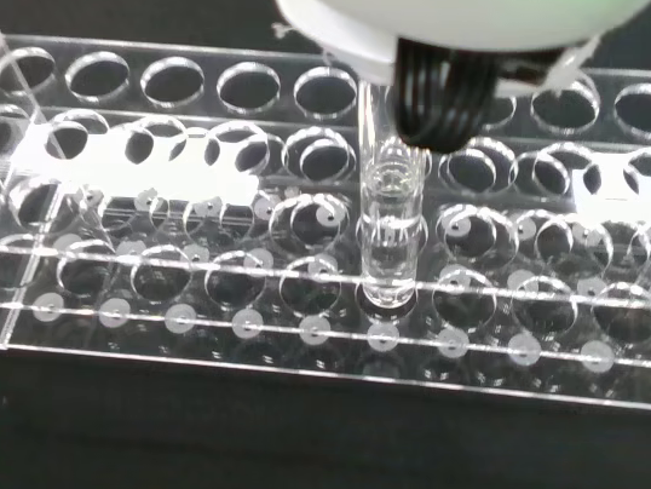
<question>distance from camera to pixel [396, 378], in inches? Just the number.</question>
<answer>10.0</answer>
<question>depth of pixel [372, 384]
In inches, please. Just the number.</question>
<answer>10.0</answer>
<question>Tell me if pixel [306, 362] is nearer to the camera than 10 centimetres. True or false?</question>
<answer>false</answer>
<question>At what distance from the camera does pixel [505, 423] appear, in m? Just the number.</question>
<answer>0.246</answer>
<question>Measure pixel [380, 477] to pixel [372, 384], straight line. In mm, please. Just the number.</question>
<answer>31</answer>
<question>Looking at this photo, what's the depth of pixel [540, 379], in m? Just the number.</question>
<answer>0.251</answer>
